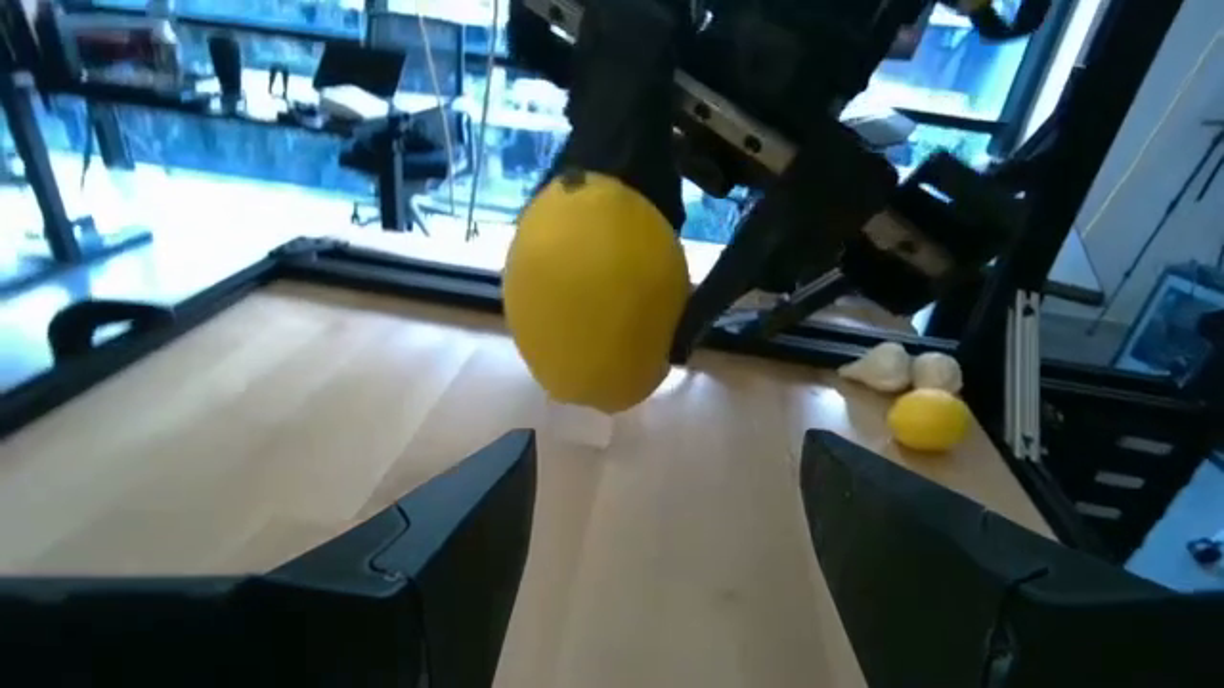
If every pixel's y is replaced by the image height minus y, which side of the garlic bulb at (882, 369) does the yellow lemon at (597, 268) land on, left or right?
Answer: left
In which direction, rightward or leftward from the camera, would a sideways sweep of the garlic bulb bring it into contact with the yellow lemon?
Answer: leftward
